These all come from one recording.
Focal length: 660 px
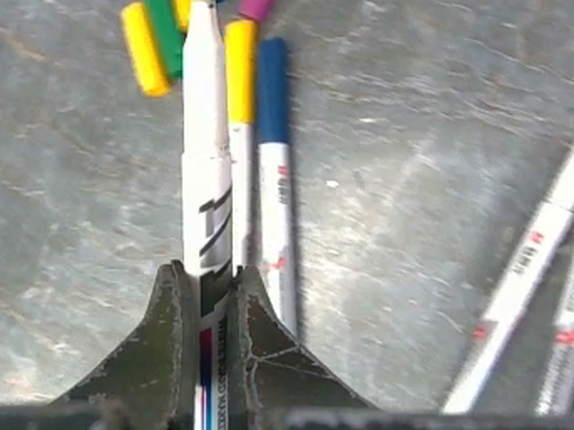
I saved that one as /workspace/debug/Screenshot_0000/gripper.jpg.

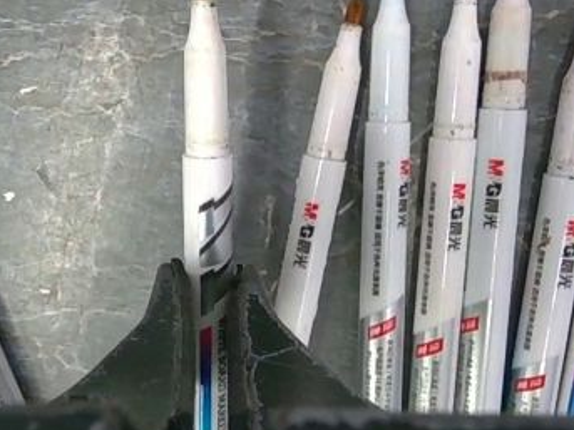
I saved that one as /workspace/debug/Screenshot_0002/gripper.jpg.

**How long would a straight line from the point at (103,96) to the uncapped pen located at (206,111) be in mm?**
~43mm.

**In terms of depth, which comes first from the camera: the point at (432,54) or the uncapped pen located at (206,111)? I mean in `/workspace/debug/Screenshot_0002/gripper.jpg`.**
The uncapped pen located at (206,111).

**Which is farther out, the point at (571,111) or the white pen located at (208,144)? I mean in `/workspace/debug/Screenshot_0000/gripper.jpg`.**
The point at (571,111).

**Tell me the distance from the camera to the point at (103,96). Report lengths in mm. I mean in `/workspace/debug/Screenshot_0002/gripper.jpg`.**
~152mm.

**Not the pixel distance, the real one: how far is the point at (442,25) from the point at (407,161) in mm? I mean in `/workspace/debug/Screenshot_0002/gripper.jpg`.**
~31mm.

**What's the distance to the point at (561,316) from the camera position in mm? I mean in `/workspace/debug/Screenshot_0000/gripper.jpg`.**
~211mm.

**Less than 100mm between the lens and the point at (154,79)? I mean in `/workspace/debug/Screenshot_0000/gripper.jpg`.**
No.

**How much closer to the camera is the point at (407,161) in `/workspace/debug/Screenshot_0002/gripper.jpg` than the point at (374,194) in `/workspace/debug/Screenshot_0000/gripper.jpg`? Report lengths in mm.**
101mm.

